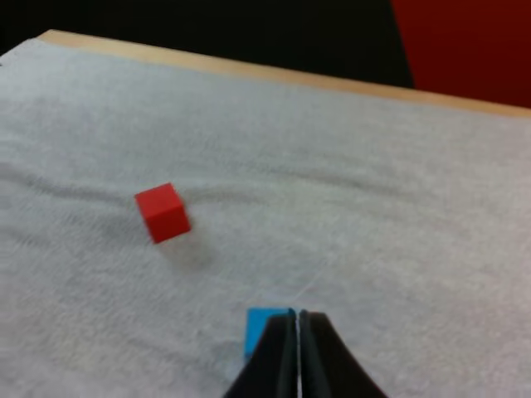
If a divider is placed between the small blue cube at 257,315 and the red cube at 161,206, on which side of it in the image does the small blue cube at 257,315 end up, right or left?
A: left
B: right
B: right

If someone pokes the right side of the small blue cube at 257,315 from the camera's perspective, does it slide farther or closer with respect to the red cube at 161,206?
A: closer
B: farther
A: closer

